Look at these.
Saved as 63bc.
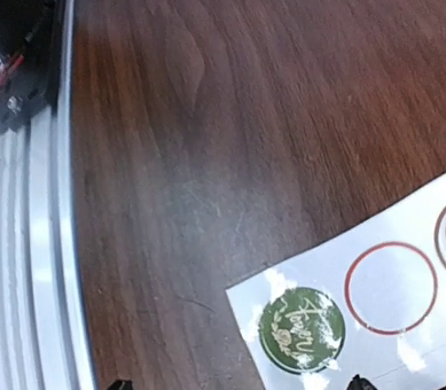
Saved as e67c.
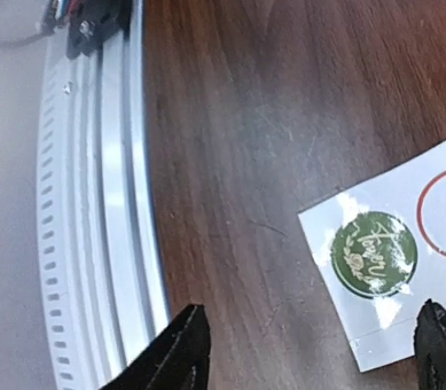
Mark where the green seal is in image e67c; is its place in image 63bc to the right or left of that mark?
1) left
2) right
1)
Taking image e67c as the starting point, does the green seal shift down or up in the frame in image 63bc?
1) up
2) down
2)
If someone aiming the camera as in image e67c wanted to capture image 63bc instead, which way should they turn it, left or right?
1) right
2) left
1)
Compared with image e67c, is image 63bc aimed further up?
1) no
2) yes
2)
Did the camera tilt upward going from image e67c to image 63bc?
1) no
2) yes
2)
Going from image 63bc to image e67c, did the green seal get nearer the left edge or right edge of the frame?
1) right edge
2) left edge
1)
